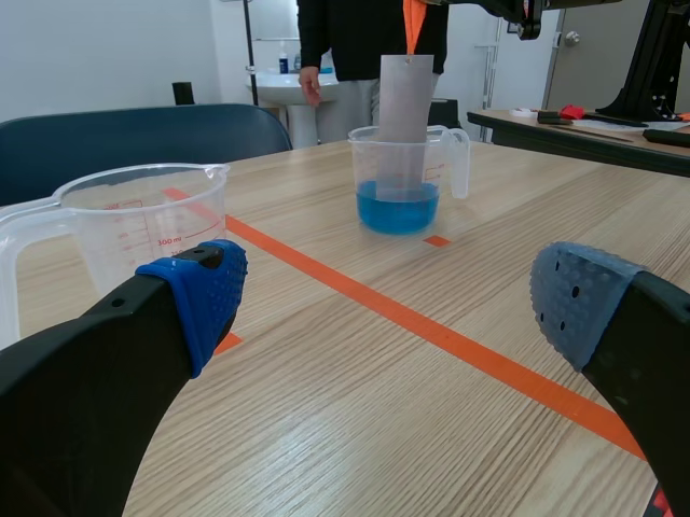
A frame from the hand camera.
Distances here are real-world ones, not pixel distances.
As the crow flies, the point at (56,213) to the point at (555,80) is 123.0 inches.
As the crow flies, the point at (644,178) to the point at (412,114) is 15.9 inches.
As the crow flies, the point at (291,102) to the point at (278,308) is 82.5 inches.
